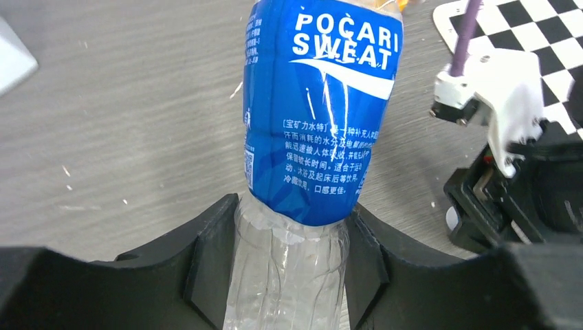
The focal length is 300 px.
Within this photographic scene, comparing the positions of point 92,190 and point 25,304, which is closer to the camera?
point 25,304

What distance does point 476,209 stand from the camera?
19.8 centimetres

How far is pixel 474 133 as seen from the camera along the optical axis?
33.3 centimetres

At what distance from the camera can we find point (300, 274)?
0.12 meters

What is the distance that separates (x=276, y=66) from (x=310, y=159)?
31mm

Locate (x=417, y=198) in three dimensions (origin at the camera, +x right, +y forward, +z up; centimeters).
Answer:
(13.0, 30.6, -3.4)

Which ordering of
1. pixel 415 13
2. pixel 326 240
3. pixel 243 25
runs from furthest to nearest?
pixel 415 13 > pixel 243 25 > pixel 326 240

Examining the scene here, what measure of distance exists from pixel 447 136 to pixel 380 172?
0.09m

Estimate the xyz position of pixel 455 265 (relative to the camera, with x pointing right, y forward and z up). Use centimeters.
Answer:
(2.4, 4.3, -1.5)

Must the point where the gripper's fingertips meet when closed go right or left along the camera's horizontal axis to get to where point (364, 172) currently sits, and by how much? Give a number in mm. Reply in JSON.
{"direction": "right", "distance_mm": 29}

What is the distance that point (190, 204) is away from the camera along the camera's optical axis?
28.8cm

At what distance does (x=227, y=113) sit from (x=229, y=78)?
42mm

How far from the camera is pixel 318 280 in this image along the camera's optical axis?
0.12 meters

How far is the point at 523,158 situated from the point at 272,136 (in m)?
0.18

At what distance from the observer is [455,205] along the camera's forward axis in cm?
21.6

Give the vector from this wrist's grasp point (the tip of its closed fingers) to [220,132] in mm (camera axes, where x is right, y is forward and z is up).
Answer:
(-71, 161, 53)

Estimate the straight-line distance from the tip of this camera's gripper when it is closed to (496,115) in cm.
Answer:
13.3

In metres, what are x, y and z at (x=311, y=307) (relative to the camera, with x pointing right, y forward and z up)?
(0.008, 0.125, -0.060)

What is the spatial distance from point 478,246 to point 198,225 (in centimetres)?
25.6

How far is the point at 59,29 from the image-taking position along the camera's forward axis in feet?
1.09

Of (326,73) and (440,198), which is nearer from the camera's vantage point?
(326,73)

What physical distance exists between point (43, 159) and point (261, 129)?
30.2cm

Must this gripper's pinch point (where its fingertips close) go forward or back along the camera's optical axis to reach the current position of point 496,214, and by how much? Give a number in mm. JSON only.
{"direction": "forward", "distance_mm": 54}

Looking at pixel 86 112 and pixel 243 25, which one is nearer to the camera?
pixel 86 112

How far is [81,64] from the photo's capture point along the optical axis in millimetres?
321

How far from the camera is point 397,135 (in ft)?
1.06

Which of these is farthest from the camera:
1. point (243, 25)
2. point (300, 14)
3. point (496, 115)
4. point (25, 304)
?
point (243, 25)
